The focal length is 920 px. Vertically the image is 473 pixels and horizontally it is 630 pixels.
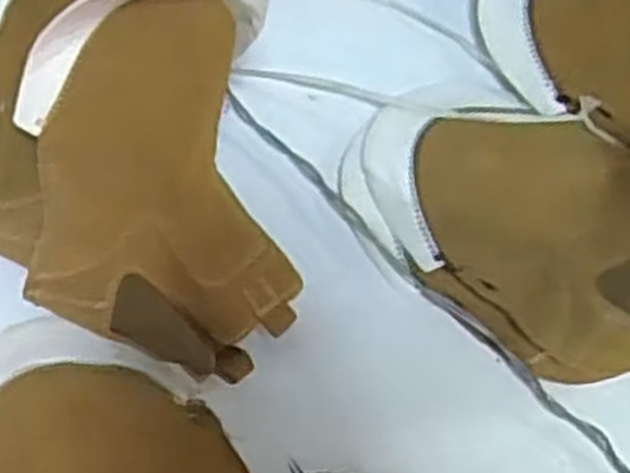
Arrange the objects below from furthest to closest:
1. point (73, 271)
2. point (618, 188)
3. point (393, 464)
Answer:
1. point (393, 464)
2. point (618, 188)
3. point (73, 271)

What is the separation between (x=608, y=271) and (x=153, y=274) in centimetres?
27.0

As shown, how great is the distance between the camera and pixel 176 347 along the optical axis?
577 millimetres

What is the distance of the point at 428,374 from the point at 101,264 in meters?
0.255

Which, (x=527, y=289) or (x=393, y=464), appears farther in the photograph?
(x=393, y=464)

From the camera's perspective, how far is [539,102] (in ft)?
2.338

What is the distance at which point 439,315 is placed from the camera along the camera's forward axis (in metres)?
0.658

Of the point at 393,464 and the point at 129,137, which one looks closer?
the point at 129,137

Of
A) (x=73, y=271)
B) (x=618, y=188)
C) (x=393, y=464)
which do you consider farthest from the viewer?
(x=393, y=464)

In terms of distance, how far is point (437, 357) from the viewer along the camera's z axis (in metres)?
0.663

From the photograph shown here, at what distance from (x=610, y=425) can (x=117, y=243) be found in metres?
0.372

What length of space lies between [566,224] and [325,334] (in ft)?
0.604

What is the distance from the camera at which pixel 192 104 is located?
0.574m

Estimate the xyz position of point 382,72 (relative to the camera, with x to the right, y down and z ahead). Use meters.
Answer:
(0.053, -0.134, 0.784)

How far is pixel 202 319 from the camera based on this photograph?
1.882ft

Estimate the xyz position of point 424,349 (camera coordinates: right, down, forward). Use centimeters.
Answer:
(7.5, 8.0, 66.5)

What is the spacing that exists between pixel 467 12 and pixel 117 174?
0.352 meters

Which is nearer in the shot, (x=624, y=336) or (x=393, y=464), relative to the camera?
(x=624, y=336)

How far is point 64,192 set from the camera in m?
0.523

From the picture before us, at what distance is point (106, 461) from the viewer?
0.537 metres

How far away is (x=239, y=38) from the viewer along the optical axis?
593 mm

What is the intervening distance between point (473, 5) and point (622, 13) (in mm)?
107

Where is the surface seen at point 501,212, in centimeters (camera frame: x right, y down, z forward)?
(12.2, -1.5, 64.2)
